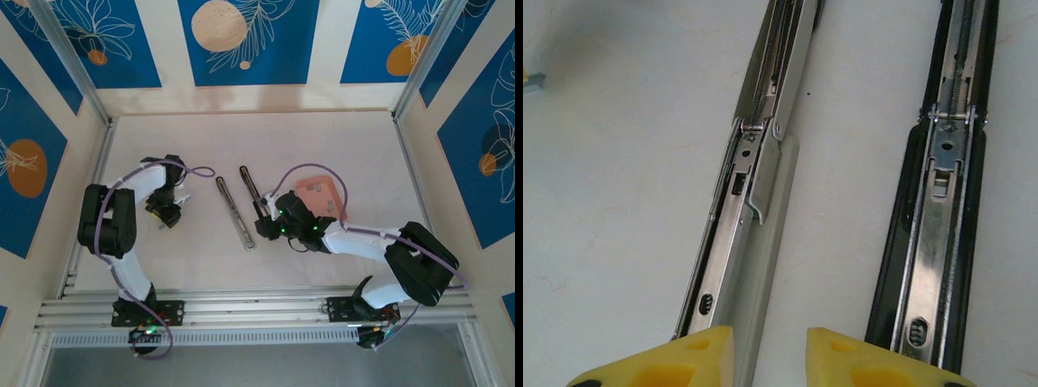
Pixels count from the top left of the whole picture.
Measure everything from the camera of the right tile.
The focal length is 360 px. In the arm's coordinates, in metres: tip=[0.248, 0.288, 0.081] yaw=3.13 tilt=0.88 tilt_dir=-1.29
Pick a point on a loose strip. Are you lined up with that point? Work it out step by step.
Loose strip: pixel (534, 83)
Going straight down, the gripper lands at: (821, 347)
Offset right in the picture ≈ -0.231 m
Offset up in the picture ≈ 0.204 m
Picture right, in the arm's axes = (cos(yaw), sin(yaw)) = (cos(3.13), sin(3.13)) = (-1.000, 0.012)
Picture up, in the arm's axes = (-sin(yaw), cos(yaw)) = (-0.012, -1.000)
Move = offset right × picture right + offset up × picture up = -0.231 × (-1.000, 0.012) + 0.204 × (-0.012, -1.000) = (0.229, -0.207) m
New position = tip + move = (0.248, 0.288) + (0.229, -0.207) = (0.477, 0.081) m
Distance to move = √(0.229² + (-0.207)²) = 0.309 m
Lined up (within 0.02 m)? 0.309 ≥ 0.02, so no
